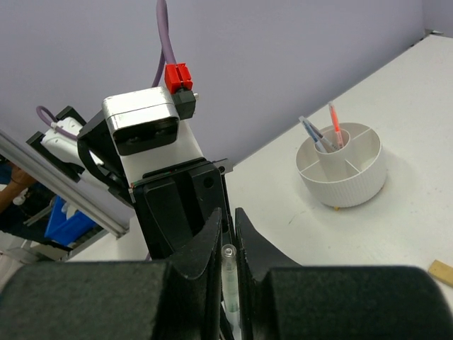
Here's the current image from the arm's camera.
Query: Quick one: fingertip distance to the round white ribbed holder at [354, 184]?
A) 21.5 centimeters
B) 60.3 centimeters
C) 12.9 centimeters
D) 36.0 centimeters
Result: D
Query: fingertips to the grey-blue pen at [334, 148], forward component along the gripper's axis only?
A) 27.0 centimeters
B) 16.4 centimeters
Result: A
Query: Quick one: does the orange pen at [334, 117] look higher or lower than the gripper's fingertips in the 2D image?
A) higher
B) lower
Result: A
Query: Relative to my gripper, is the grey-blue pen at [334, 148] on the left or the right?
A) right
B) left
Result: A
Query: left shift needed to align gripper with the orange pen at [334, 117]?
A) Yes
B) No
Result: B
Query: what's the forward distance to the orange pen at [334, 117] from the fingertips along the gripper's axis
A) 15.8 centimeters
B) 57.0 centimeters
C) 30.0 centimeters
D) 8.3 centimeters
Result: C
